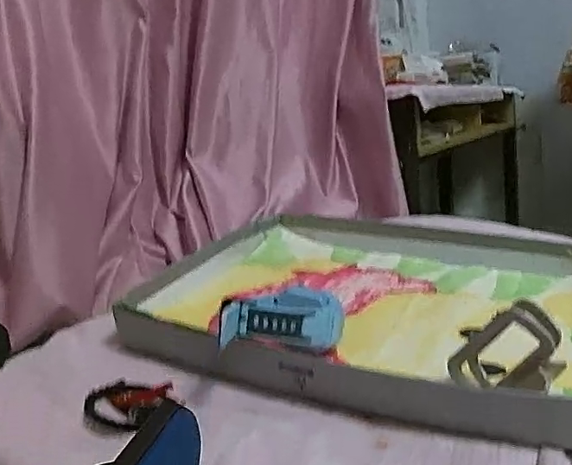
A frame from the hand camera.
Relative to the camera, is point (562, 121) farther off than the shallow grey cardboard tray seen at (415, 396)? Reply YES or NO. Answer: YES
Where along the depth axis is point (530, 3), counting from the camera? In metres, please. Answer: 1.875
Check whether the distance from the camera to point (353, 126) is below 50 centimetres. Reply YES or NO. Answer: NO
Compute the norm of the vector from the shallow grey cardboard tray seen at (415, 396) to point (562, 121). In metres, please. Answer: 2.024
